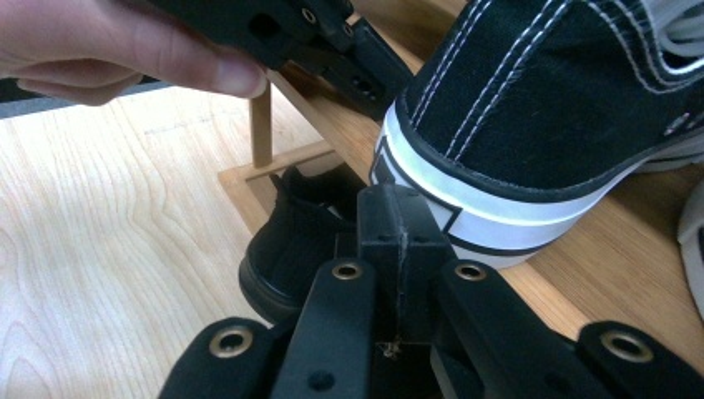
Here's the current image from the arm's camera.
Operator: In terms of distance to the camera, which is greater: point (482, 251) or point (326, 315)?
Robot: That would be point (482, 251).
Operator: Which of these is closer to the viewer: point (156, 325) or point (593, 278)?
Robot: Closer: point (593, 278)
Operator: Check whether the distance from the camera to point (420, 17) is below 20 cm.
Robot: No.
